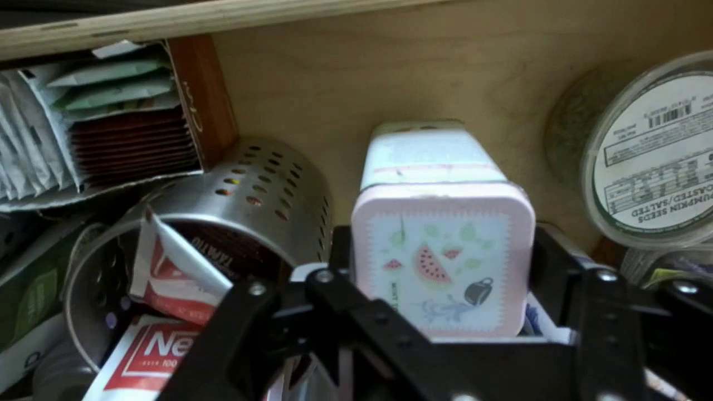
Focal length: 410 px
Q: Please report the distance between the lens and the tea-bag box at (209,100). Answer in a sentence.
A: The tea-bag box at (209,100) sits about 9.4 inches away.
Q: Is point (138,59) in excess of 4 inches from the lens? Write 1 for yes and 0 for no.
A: 1
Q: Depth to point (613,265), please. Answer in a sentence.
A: The depth is 11.5 inches.
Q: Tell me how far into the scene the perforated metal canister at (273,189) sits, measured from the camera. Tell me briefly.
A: 8.6 inches from the camera.
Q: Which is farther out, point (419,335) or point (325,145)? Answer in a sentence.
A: Point (325,145) is further.
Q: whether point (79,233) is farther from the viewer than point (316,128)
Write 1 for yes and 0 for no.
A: 0
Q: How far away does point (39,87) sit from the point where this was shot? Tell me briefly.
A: Looks like 7.8 inches.
